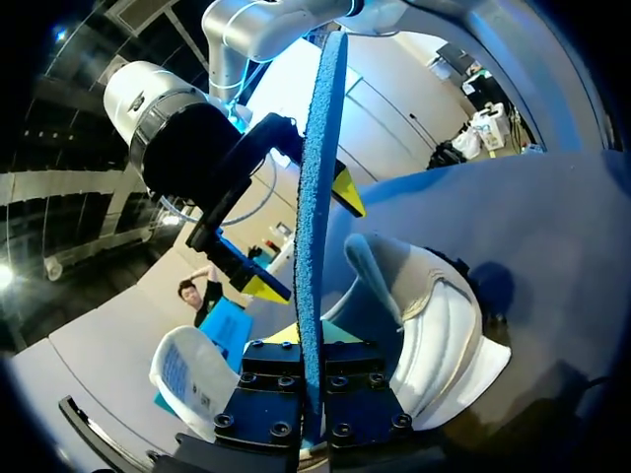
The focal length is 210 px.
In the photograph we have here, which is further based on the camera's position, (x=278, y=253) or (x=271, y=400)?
(x=278, y=253)

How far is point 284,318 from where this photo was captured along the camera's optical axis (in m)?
0.463

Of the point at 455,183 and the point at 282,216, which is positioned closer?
the point at 455,183

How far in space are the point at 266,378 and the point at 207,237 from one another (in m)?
0.127

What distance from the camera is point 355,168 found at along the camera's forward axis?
203.0 cm

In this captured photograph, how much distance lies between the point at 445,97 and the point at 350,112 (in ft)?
4.278

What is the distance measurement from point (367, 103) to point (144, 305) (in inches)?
134.38

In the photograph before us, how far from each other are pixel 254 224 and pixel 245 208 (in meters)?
0.210

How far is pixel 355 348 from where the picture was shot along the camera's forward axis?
7.7 cm

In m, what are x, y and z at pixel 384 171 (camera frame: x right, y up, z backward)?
(0.743, 0.738, -2.041)

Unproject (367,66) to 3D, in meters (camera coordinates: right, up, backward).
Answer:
(0.600, 1.968, -1.671)

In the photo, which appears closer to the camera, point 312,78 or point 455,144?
point 312,78

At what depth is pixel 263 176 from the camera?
2120 mm

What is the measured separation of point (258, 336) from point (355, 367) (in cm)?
51.7

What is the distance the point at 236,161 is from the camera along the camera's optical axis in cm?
14.2

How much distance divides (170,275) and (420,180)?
2.902m

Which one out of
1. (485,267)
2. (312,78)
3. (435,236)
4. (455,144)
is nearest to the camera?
(485,267)

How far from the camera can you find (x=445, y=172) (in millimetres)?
305

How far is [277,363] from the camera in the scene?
6.7 cm

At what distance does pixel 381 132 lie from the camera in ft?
6.248

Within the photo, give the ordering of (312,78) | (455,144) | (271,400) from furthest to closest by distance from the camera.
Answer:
1. (455,144)
2. (312,78)
3. (271,400)

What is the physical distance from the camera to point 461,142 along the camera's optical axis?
5.007ft

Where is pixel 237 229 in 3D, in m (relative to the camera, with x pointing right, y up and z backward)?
(-0.922, 0.148, -2.387)
